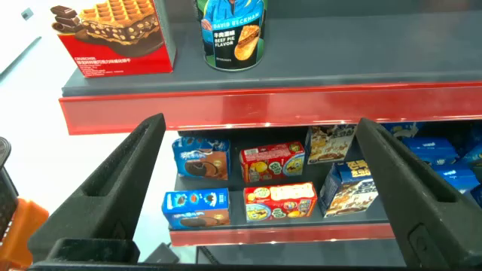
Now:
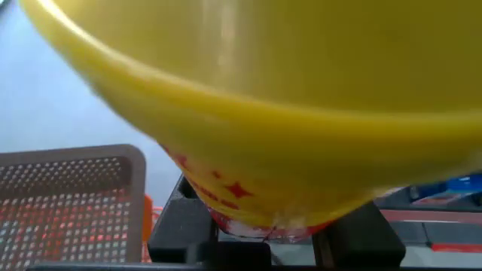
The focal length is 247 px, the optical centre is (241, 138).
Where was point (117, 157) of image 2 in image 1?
out of view
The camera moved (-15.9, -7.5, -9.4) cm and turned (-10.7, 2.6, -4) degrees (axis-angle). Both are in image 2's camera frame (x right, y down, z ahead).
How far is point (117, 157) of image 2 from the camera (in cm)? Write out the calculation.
In image 1: out of view, so can't triangulate
Estimated depth ≈ 32.8 cm
